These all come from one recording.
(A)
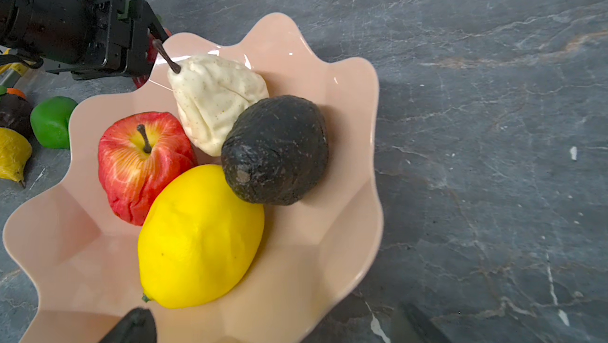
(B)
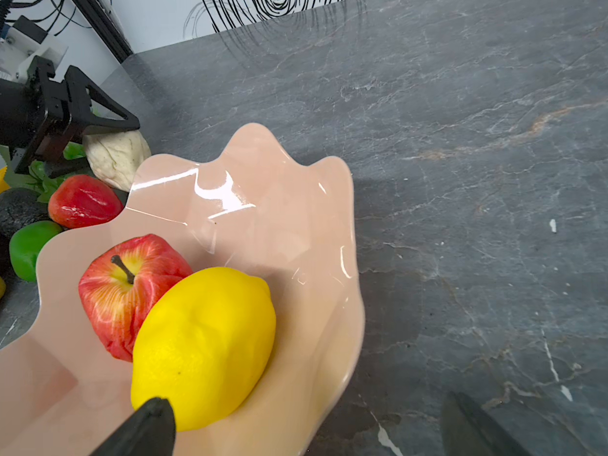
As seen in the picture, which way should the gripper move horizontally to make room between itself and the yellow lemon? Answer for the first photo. right
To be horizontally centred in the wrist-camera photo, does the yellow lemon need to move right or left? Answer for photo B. right
